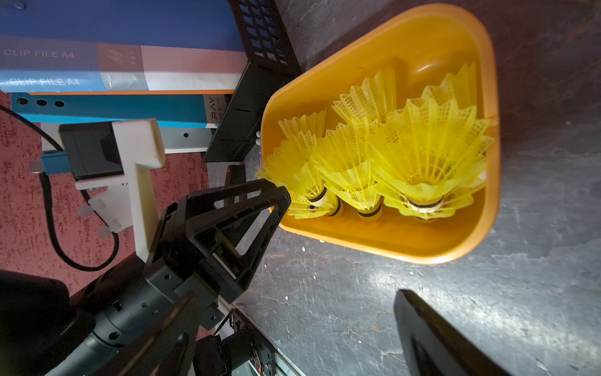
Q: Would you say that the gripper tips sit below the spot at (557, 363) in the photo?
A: No
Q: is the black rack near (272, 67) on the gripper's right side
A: No
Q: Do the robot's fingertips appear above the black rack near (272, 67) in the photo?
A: No
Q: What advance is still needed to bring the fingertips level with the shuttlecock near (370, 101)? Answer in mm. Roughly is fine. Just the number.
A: 137
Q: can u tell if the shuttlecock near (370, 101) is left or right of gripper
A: right
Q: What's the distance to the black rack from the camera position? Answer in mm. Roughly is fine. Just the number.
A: 285
